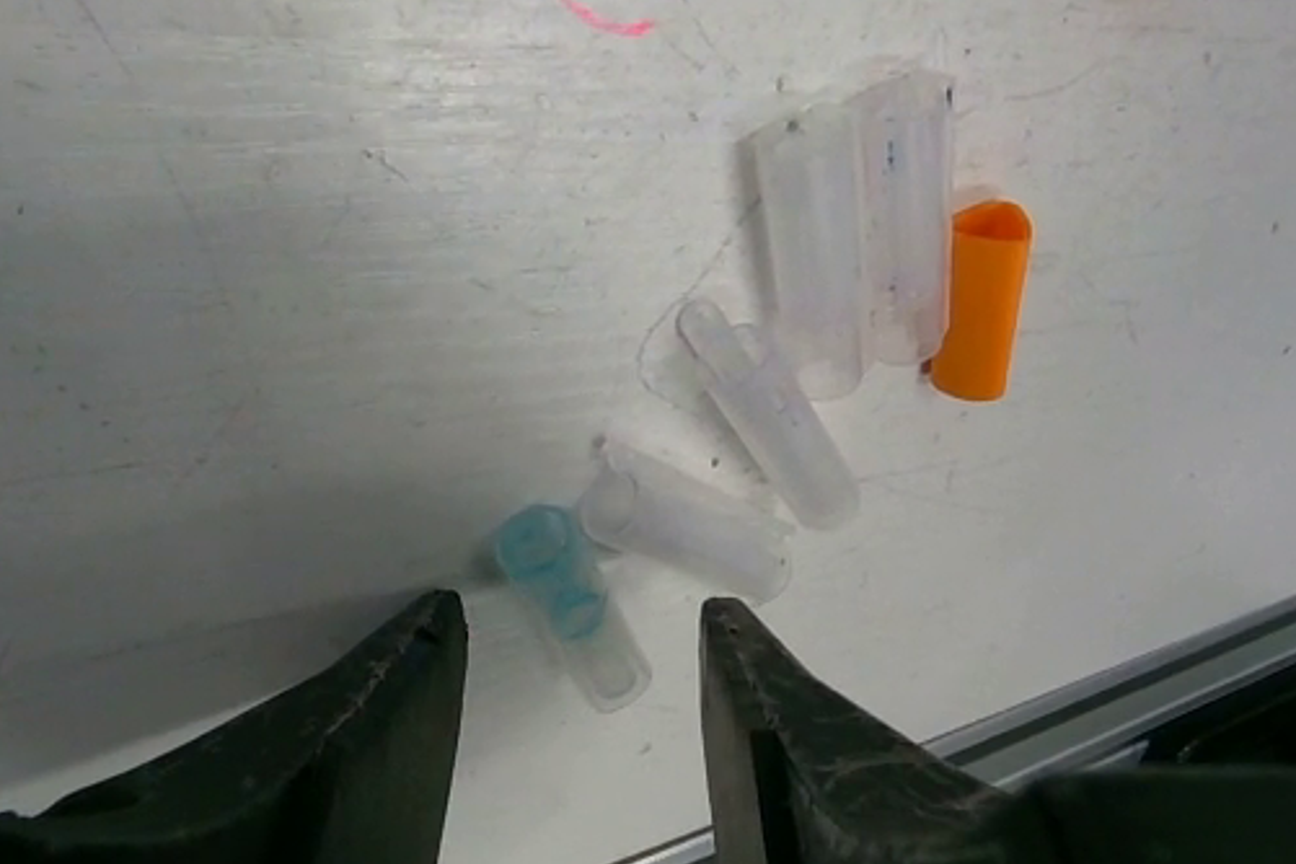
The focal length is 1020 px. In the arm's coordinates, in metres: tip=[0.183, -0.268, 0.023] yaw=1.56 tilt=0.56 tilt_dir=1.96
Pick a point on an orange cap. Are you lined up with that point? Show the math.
Orange cap: pixel (992, 234)
Spot straight below the gripper: (567, 604)
Gap right in the picture ~ 0.075 m
Gap up in the picture ~ 0.043 m
Picture right, in the arm's axes = (cos(yaw), sin(yaw)) = (cos(1.56), sin(1.56)) = (0.011, 1.000)
Picture up, in the arm's axes = (-sin(yaw), cos(yaw)) = (-1.000, 0.011)
Move = gap right * picture right + gap up * picture up = 0.075 * (0.011, 1.000) + 0.043 * (-1.000, 0.011) = (-0.042, 0.075) m
Target = tip + move = (0.183, -0.268) + (-0.042, 0.075) = (0.141, -0.193) m
Length of the move = sqrt((-0.042)**2 + 0.075**2) = 0.086 m
Lined up (within 0.02 m)? 0.086 >= 0.02, so no
